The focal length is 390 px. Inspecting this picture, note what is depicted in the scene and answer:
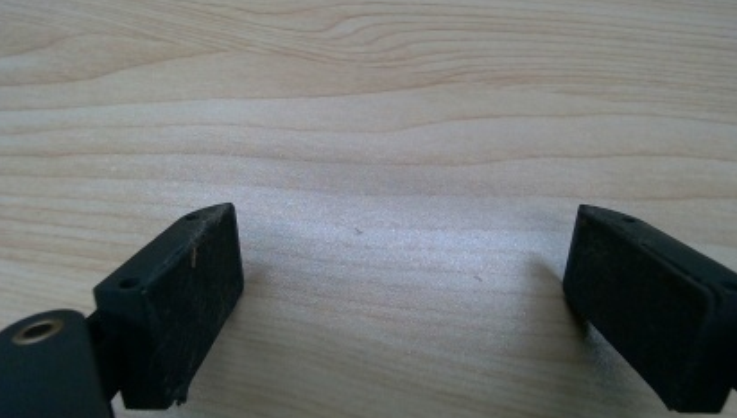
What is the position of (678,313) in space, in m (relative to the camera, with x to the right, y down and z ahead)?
(0.049, 0.017, 0.061)

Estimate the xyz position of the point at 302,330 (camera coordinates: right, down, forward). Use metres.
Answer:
(-0.016, 0.030, 0.096)

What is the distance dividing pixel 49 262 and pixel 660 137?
18.4 cm

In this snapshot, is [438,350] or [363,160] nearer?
[438,350]

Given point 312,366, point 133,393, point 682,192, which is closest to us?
point 133,393

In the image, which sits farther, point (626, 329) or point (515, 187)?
point (515, 187)

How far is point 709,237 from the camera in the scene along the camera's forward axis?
10.8 cm

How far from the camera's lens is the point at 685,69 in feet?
0.450

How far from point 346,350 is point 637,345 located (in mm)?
60

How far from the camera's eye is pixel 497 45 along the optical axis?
0.141 metres

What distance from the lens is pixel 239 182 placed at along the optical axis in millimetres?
115

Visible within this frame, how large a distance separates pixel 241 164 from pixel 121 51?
70 millimetres

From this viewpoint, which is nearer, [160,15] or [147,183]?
[147,183]

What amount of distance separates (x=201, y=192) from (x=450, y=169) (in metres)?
0.074

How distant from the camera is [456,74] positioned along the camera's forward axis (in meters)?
0.135

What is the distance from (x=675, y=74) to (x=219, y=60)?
16.1 centimetres

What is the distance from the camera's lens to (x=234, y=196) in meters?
0.113

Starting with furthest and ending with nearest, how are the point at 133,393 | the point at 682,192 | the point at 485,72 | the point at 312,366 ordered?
the point at 485,72, the point at 682,192, the point at 312,366, the point at 133,393

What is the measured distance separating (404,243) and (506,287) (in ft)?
0.095

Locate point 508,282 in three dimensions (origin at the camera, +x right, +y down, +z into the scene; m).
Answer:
(0.037, 0.019, 0.102)

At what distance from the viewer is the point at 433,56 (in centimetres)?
13.9

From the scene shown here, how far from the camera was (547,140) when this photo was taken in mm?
122

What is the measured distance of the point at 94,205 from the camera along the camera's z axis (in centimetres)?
11.2
